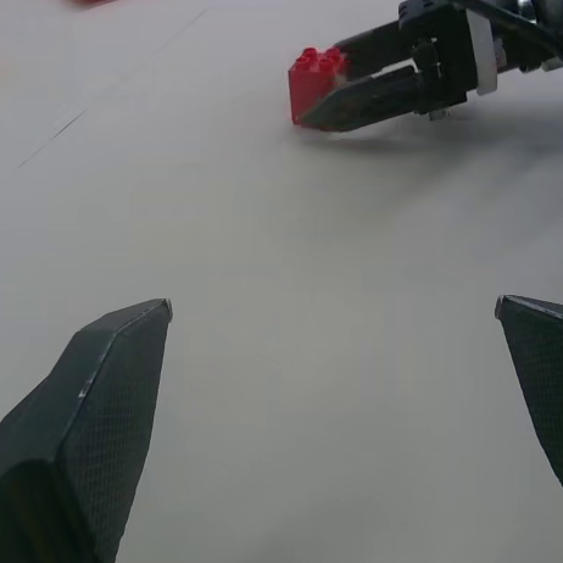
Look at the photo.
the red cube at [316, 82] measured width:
2.5 cm
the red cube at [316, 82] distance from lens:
26.4 cm
